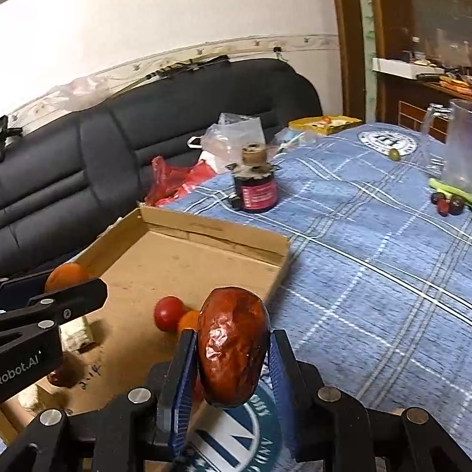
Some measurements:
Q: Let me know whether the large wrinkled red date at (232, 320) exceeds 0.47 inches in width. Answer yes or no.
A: yes
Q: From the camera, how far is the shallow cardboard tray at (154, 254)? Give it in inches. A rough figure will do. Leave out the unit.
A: 14
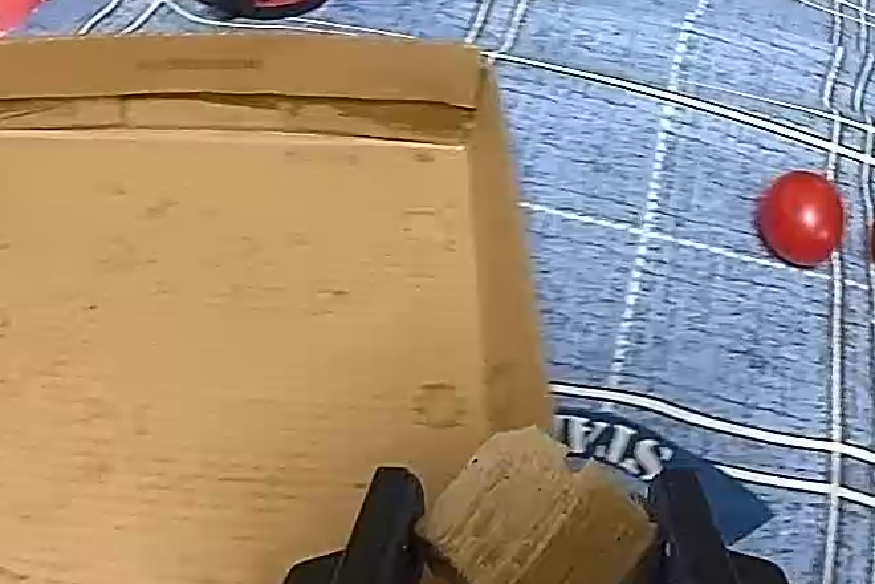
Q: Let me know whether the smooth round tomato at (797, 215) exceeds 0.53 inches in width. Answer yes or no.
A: yes
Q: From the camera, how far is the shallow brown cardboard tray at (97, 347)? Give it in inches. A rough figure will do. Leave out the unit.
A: 8
